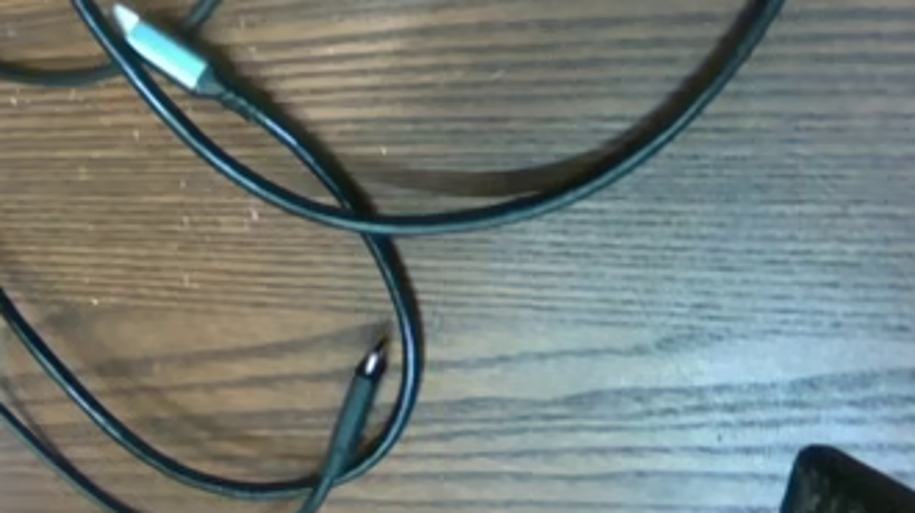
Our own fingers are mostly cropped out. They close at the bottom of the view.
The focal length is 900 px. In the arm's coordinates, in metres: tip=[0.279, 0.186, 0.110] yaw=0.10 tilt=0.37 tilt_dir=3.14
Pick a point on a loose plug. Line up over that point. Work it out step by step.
Loose plug: at (370, 372)
Going straight down, the gripper lands at: (548, 127)
Offset right in the image ≈ -0.039 m
Offset up in the image ≈ -0.071 m
Image right, in the arm's axes = (cos(yaw), sin(yaw)) = (cos(0.10), sin(0.10)) = (0.995, 0.100)
Image up, in the arm's axes = (-sin(yaw), cos(yaw)) = (-0.100, 0.995)
Move = offset right * image right + offset up * image up = -0.039 * (0.995, 0.100) + (-0.071) * (-0.100, 0.995) = (-0.032, -0.075) m
Goal = tip + move = (0.279, 0.186) + (-0.032, -0.075) = (0.247, 0.111) m
Distance to move = sqrt((-0.032)^2 + (-0.075)^2) = 0.082 m
Lined up already (within 0.02 m)? 0.082 >= 0.02, so no
